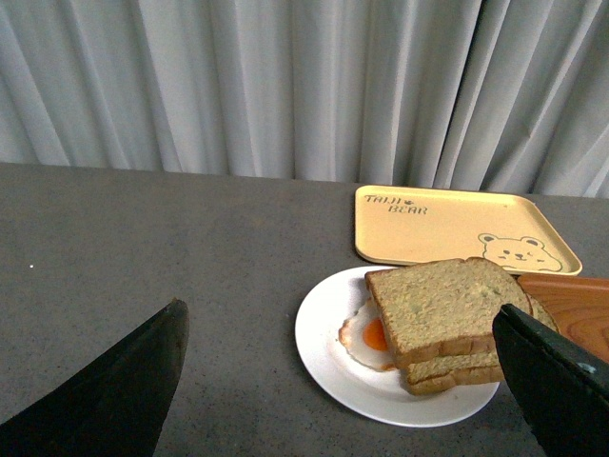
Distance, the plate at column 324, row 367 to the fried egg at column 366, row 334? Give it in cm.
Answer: approx. 6.6 centimeters
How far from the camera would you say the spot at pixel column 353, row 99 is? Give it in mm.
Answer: approx. 678 millimeters
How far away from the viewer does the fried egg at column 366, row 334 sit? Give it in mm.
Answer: approx. 389 millimeters
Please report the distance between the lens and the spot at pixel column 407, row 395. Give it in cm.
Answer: approx. 34.9 centimeters
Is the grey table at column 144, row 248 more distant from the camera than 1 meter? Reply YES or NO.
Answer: NO
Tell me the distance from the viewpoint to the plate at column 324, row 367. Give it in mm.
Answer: approx. 346 millimeters
